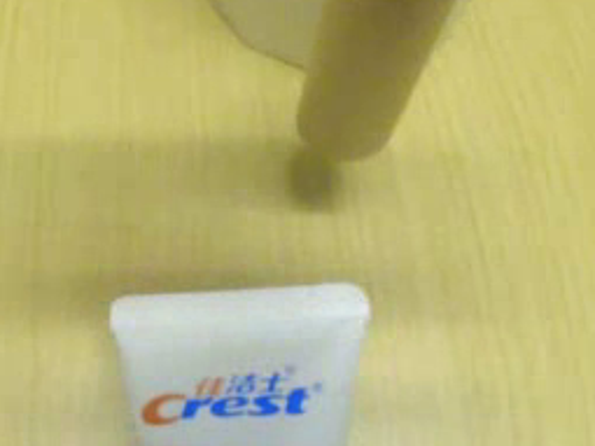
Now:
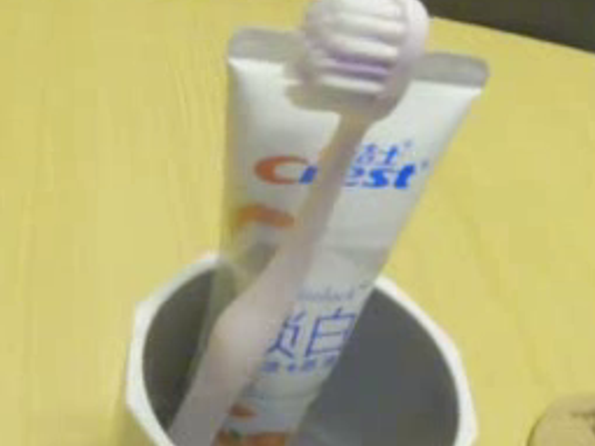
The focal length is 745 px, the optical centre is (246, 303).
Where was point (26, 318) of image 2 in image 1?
out of view
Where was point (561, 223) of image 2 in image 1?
out of view
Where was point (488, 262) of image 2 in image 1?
out of view
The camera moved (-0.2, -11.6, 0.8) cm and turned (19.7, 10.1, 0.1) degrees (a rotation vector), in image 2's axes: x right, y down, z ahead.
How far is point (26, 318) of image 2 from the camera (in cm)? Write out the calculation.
In image 1: out of view, so can't triangulate
Estimated depth ≈ 28.1 cm
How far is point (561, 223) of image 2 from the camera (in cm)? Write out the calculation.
In image 1: out of view, so can't triangulate
Estimated depth ≈ 42.1 cm
